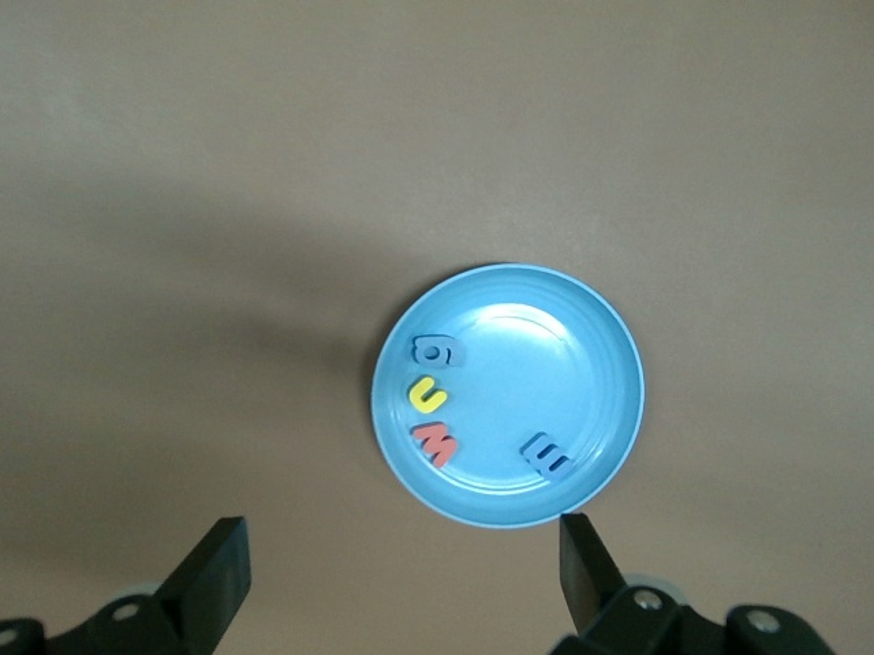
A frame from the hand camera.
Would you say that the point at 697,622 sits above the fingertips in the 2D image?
No.
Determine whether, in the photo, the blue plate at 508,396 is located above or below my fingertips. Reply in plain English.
The blue plate at 508,396 appears above the fingertips in the photo.
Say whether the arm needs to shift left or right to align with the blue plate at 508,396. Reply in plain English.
The blue plate at 508,396? right.
